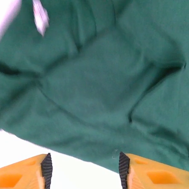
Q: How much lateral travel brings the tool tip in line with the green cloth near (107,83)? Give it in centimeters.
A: right by 2.9
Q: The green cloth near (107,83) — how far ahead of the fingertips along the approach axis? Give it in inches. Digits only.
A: 5.0
